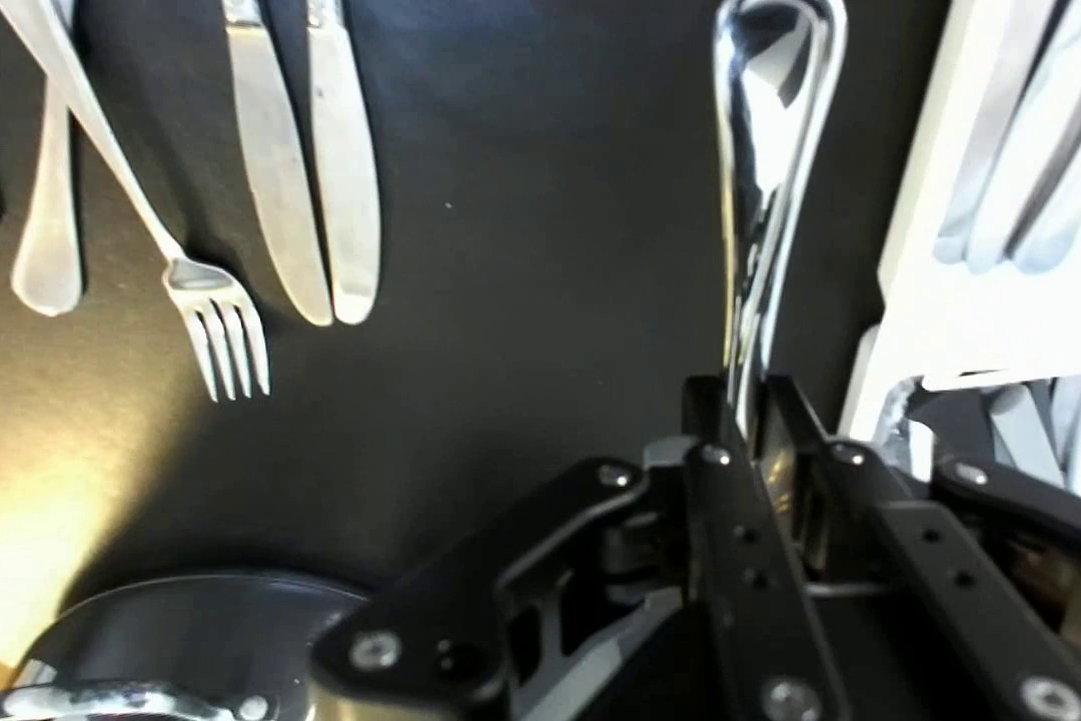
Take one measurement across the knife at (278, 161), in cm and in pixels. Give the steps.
True span ≈ 1.8 cm
Edge pixels: (246, 168), (302, 157)
Span in the image = sqrt((302 - 246)^2 + (168 - 157)^2) = 57 px
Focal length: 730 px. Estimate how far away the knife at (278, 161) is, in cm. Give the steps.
Distance = focal length * true span / span in the image = 730 * 1.8 / 57 = 23.1 cm
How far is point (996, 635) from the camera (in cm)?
7.7
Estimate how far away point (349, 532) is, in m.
0.36
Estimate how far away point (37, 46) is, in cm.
20.6
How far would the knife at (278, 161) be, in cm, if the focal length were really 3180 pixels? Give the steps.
Distance = focal length * true span / span in the image = 3180 * 1.8 / 57 = 100.4 cm
